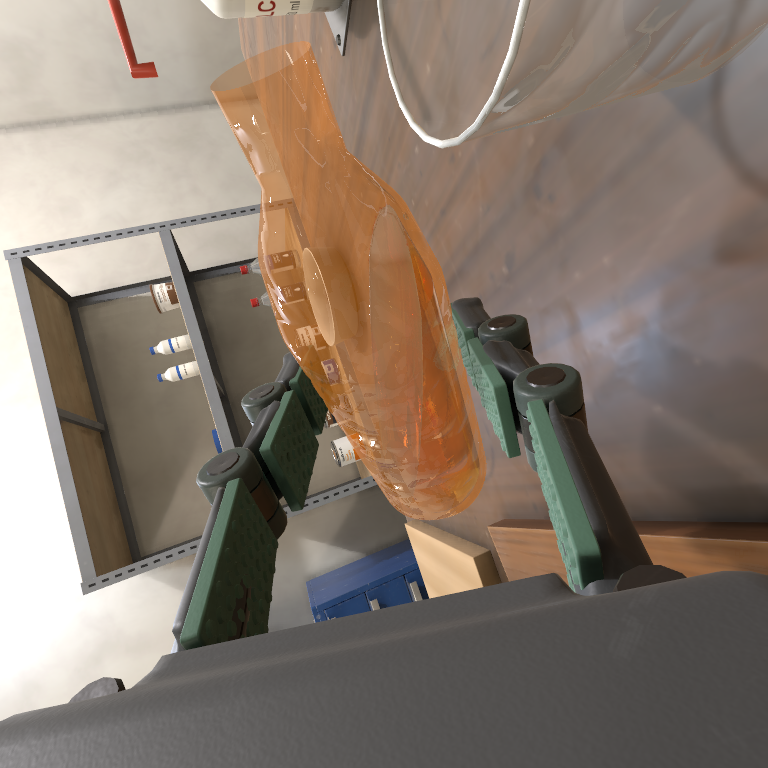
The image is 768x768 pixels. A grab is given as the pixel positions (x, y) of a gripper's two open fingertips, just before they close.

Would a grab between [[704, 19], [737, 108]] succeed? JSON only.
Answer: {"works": true}

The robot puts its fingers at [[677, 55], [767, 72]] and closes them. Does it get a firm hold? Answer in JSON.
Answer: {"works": true}

